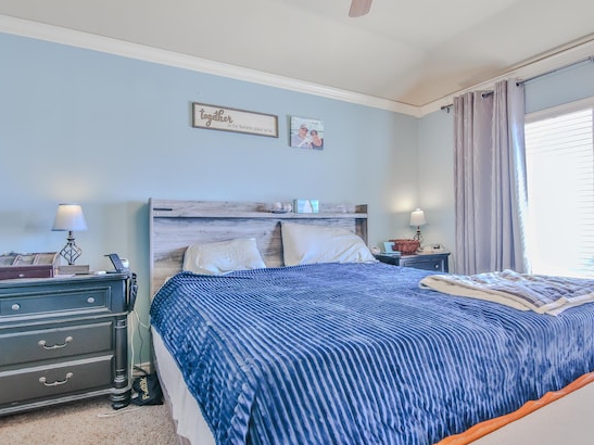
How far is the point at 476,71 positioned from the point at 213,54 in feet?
8.44

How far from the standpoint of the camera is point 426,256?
361 centimetres

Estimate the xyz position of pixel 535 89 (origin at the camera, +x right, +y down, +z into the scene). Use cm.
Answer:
(219, -122, 311)

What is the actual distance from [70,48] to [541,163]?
160 inches

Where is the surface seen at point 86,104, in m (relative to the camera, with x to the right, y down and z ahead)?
(-1.60, -0.90, 2.60)

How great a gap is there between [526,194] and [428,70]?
63.8 inches

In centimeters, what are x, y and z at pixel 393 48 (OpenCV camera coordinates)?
(94, -169, 330)

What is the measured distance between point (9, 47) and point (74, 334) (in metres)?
2.07

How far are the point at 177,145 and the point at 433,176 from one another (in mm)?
2937

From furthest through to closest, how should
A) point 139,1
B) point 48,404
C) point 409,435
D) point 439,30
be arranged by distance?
point 439,30 > point 139,1 > point 48,404 > point 409,435

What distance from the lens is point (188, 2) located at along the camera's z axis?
8.37 feet

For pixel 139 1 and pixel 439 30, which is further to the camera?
pixel 439 30

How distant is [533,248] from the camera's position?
3.12 m

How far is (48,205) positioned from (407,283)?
2552 millimetres

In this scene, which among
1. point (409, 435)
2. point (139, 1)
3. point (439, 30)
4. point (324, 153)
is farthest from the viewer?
point (324, 153)

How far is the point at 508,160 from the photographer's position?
3137 millimetres

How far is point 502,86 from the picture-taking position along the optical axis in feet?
10.6

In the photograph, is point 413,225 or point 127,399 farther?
point 413,225

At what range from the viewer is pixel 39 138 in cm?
246

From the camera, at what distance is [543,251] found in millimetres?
3090

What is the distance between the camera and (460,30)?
302cm

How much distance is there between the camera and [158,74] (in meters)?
2.86

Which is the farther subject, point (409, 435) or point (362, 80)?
point (362, 80)
